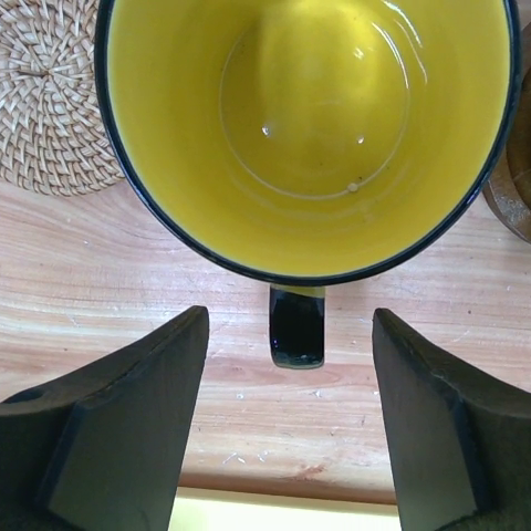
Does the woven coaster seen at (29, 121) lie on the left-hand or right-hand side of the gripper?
Left

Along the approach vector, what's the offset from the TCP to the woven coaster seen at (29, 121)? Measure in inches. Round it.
3 inches

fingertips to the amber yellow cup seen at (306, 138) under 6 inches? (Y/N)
Y

